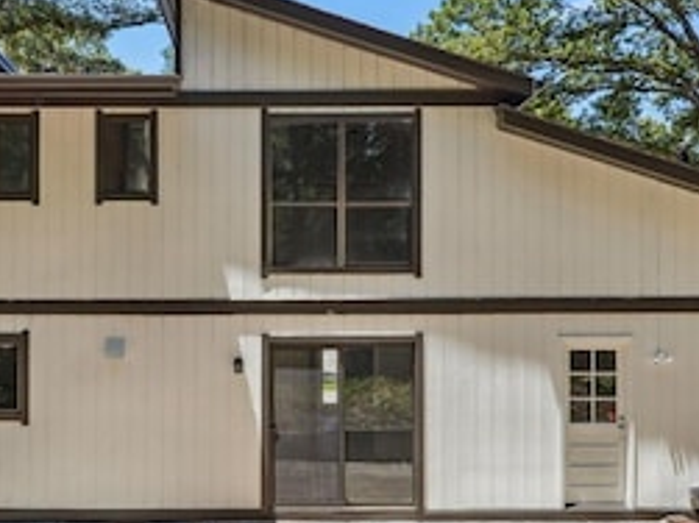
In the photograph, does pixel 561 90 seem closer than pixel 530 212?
No

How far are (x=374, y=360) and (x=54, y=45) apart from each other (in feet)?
56.0

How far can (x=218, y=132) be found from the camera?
28.9 ft

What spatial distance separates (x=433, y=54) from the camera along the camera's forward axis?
896 cm

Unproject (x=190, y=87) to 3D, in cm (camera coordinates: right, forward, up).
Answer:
(-176, 881, 188)

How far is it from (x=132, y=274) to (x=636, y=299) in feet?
18.1

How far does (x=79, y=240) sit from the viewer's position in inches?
340

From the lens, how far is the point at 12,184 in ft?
28.4

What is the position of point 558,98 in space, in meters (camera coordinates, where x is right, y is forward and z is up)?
(5.18, 20.98, 4.05)

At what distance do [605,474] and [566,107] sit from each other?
14068 mm

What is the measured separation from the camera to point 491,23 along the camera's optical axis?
67.8ft

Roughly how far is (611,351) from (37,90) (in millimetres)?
6718

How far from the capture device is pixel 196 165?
8.78 meters

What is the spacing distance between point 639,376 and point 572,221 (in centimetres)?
186

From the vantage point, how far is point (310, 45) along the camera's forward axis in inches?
353

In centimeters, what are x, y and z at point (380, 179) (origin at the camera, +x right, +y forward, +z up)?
(31, 901, 89)

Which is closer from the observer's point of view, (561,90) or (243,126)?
(243,126)

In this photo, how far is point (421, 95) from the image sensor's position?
9.00 metres

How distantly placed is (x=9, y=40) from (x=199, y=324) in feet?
53.4

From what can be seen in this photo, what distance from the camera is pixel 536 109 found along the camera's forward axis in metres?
20.9
